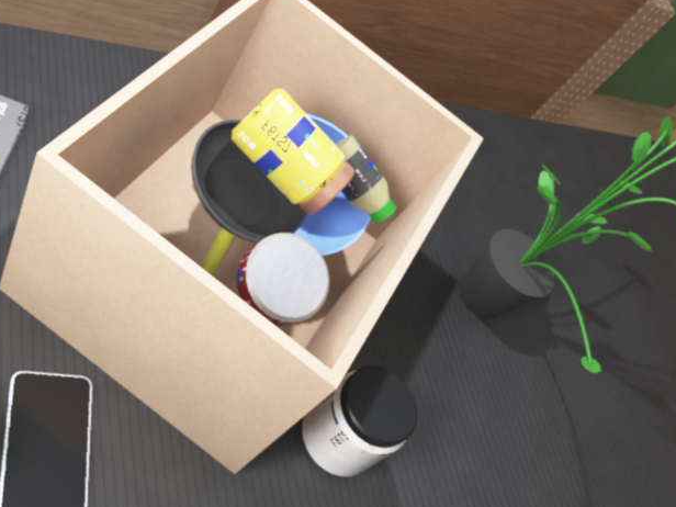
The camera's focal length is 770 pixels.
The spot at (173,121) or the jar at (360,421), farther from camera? spot at (173,121)
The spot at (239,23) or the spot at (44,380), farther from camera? spot at (239,23)
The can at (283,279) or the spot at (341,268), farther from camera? spot at (341,268)
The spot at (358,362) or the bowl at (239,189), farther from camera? spot at (358,362)
